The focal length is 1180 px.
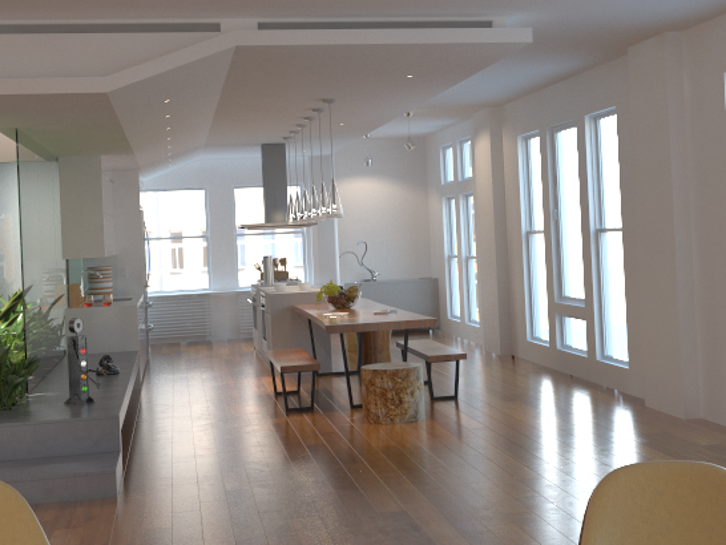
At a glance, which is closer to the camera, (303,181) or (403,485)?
(403,485)

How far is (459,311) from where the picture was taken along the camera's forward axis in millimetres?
15456

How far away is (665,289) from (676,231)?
458 millimetres

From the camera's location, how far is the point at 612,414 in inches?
336

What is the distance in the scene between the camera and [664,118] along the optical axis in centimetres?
815

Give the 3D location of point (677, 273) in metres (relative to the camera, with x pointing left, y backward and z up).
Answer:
(-2.19, -8.11, -0.01)

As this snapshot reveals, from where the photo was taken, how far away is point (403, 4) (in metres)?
6.72

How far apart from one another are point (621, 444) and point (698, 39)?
9.09ft

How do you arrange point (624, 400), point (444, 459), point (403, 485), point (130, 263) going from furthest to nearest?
point (130, 263) → point (624, 400) → point (444, 459) → point (403, 485)

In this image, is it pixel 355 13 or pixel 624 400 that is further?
pixel 624 400

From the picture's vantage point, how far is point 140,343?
11.9 metres

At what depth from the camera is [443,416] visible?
8867 mm

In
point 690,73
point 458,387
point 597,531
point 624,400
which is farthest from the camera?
point 458,387

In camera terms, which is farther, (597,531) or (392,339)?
(392,339)

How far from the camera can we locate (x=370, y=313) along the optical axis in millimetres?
10283

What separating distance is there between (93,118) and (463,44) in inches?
105

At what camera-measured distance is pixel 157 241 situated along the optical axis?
16.7 m

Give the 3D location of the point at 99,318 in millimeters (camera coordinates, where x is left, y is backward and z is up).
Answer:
(2520, -11517, -432)

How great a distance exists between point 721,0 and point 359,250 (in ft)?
32.5

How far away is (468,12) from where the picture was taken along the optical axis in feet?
23.1

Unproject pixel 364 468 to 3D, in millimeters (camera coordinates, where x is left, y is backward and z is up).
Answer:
(-16, -7100, -1164)

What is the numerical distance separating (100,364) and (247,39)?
365 cm

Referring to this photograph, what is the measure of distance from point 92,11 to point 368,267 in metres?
10.1
